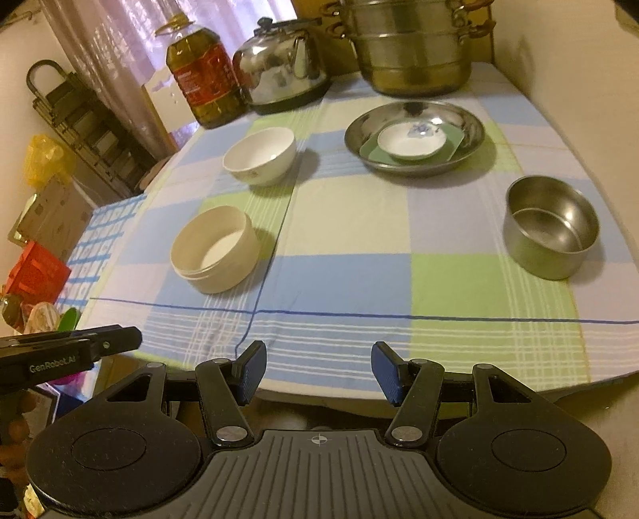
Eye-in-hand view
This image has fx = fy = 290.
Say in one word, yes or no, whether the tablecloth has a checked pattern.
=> Yes
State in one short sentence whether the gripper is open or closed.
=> The gripper is open.
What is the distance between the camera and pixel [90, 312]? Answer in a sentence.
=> The depth at pixel [90, 312] is 17.4 inches.
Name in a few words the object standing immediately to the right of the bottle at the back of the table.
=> A shiny metal kettle
